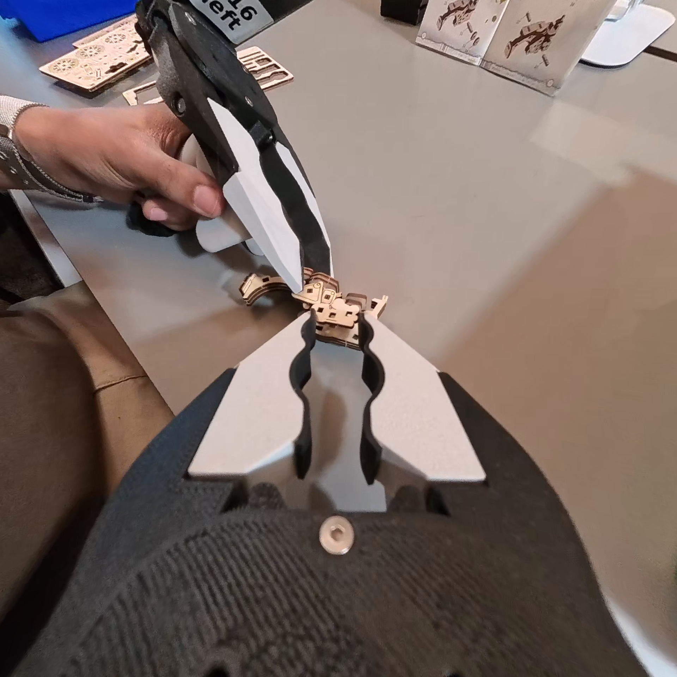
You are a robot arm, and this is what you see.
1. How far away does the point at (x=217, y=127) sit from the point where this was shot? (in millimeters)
137 millimeters
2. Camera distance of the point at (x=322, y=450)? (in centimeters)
15.4 centimeters
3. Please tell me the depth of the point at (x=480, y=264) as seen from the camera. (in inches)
8.0 inches
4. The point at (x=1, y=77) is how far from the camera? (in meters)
0.337 meters
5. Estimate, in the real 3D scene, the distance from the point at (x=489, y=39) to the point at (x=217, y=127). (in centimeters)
34.1 centimeters
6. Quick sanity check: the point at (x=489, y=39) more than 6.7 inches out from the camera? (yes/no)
Yes
